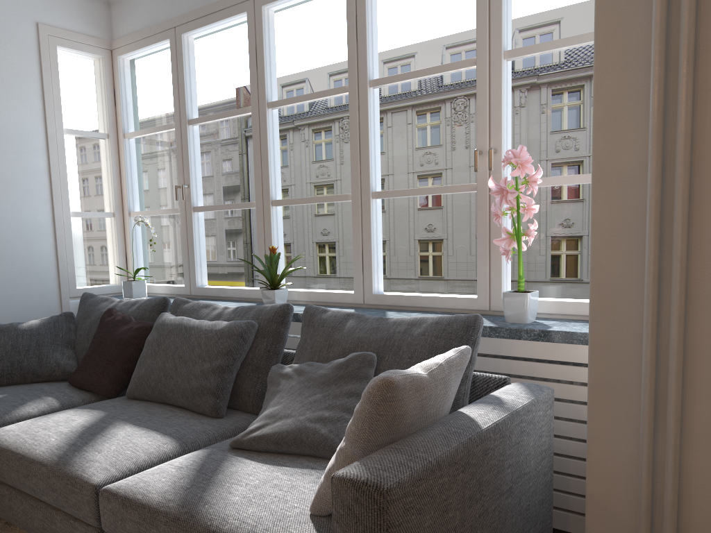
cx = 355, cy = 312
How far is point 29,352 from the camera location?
328 cm

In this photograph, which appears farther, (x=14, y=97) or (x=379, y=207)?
(x=379, y=207)

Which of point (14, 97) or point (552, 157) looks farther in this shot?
point (552, 157)

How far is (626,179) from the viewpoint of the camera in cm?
144

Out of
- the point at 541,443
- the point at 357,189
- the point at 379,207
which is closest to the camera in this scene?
the point at 541,443

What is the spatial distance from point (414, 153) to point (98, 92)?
31645 mm

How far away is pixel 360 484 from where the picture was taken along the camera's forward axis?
1.30 m

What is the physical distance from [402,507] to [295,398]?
961 mm

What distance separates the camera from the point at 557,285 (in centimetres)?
5501

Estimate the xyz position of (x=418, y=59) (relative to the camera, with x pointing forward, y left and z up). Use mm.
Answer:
(58723, -6010, 24238)

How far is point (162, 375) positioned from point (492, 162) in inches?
67.5

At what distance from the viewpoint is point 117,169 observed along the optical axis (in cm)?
425

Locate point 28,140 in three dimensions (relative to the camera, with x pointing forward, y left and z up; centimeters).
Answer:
(377, 201, 106)

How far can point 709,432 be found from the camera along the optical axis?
4.57 ft

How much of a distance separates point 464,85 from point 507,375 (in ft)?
195

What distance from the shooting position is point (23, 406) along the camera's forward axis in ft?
9.27

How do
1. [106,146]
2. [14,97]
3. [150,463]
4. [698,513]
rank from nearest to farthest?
[698,513] → [150,463] → [14,97] → [106,146]

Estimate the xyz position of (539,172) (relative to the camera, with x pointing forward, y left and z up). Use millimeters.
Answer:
(2342, -700, 535)

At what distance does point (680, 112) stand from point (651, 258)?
32 centimetres

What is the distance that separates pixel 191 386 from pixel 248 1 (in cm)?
216

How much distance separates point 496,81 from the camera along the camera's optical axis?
2.58 m

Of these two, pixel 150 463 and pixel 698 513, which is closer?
pixel 698 513

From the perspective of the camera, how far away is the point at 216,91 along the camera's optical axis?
2815 cm
